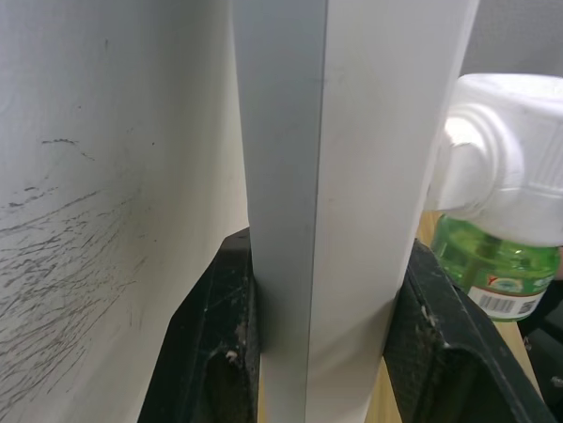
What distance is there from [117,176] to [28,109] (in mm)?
29

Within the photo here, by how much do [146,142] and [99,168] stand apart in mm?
17

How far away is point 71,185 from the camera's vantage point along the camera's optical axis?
82mm

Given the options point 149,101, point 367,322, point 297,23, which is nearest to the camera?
point 297,23

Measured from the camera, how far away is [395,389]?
0.075 m

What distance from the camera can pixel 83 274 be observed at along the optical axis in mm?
91

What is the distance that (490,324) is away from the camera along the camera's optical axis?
0.203ft

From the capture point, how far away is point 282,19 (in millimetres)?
48

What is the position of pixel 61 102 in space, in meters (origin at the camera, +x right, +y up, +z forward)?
(-0.045, 0.022, 0.074)

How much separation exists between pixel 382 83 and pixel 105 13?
0.211 feet

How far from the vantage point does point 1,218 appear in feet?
0.220

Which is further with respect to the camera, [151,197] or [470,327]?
[151,197]

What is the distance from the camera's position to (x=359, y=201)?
57 mm

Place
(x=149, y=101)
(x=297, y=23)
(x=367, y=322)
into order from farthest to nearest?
(x=149, y=101) > (x=367, y=322) > (x=297, y=23)

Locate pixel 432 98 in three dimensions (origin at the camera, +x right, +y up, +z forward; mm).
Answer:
(22, 16, 53)

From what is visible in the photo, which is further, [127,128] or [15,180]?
[127,128]

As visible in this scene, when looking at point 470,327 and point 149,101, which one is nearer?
point 470,327

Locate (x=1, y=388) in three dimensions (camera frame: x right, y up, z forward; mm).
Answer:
(-57, -36, 75)

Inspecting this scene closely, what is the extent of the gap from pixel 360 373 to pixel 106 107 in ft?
0.273

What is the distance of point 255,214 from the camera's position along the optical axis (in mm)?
62

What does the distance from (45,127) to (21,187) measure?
0.49 inches

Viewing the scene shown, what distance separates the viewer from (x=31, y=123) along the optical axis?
6.8 cm
